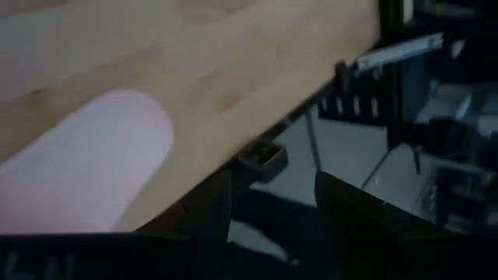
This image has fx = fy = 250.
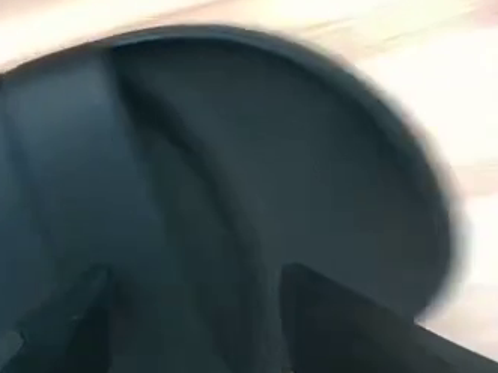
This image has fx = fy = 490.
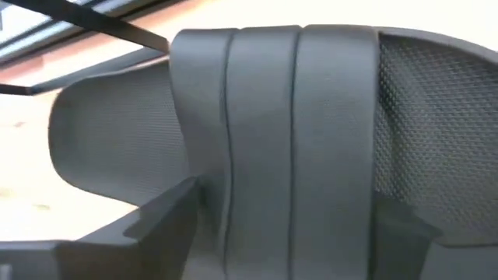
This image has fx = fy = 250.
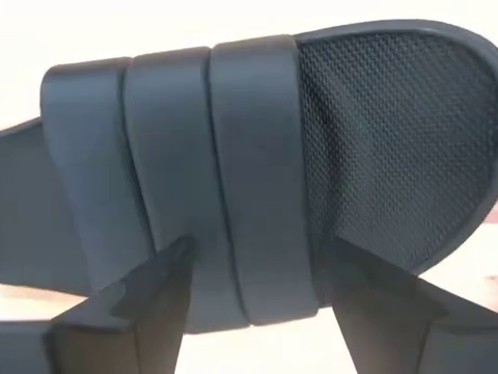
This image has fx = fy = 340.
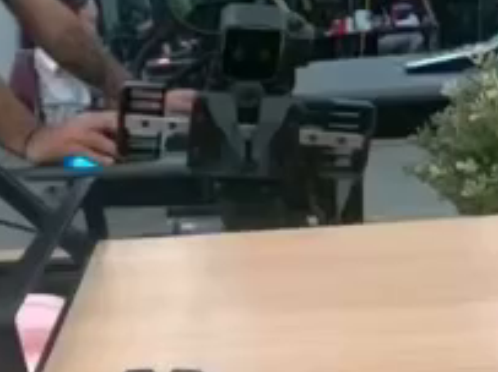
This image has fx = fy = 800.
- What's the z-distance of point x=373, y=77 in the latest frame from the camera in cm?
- The camera is 115 cm from point x=373, y=77 in the latest frame.
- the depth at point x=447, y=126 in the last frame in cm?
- The camera is 63 cm from point x=447, y=126 in the last frame.
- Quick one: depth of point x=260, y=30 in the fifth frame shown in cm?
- It's 60 cm away.
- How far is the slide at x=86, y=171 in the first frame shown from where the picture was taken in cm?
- The depth is 21 cm.
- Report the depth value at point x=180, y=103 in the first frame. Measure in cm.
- Depth: 26 cm.
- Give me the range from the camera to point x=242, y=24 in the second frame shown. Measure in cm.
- 15 cm.
